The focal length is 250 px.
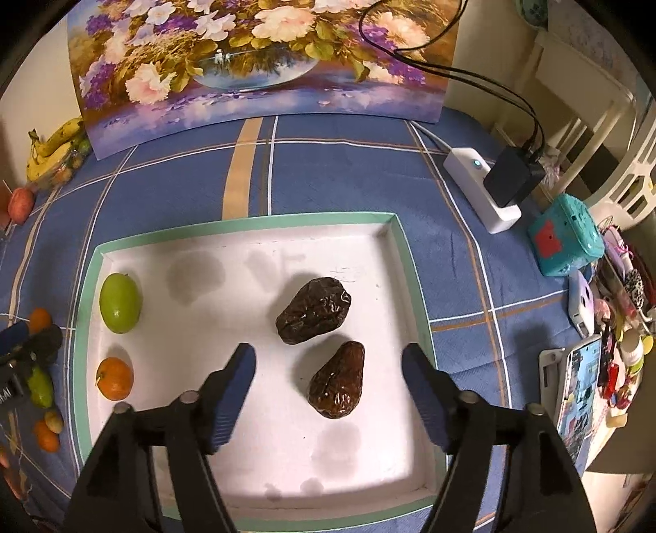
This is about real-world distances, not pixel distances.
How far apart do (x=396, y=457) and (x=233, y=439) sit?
0.396ft

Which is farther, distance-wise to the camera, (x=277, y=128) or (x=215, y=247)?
(x=277, y=128)

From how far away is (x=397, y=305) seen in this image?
19.6 cm

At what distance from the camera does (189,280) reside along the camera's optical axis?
0.193m

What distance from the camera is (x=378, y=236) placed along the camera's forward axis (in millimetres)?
220

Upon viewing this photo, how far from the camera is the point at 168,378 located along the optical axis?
16.0 centimetres

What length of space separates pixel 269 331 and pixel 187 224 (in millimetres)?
133

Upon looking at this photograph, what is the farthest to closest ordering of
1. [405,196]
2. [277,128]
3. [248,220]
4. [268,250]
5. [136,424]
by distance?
[277,128] > [405,196] > [268,250] > [248,220] > [136,424]

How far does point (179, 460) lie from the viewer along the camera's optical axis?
0.043 metres

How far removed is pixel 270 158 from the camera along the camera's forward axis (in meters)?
0.250

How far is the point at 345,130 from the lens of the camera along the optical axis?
28.8cm

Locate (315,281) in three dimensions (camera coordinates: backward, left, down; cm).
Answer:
(-17.3, 0.8, 0.0)

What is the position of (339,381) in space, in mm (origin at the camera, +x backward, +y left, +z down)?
(-144, -8, 61)

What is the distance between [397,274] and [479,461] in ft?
0.555

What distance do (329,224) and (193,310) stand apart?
13.3cm

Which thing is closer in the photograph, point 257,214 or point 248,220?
point 248,220

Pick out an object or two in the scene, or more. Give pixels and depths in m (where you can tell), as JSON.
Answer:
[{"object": "teal box", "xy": [565, 240]}, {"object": "black adapter", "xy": [513, 176], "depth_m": 0.185}, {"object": "green fruit", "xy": [120, 302], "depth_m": 0.148}, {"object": "flower painting", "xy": [262, 57]}]

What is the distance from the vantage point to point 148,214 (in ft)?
0.708
